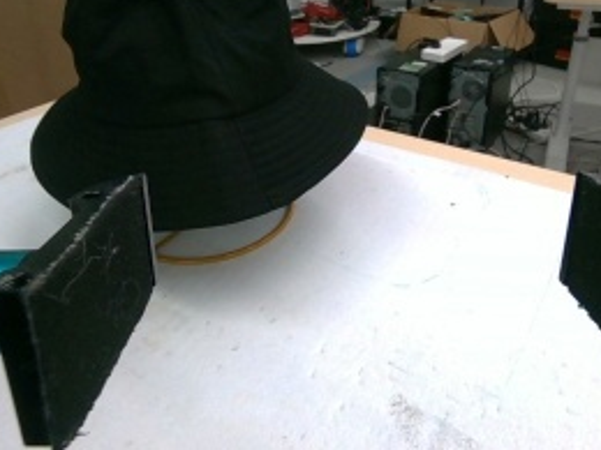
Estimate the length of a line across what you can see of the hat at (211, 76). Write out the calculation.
Real size ≈ 22.7 cm
Endpoints: (67, 42), (366, 114)
Size in pixels = √((366 - 67)² + (114 - 42)²) = 308 px
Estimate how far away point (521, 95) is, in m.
2.375
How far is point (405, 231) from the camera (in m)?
0.423
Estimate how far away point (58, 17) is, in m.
2.004
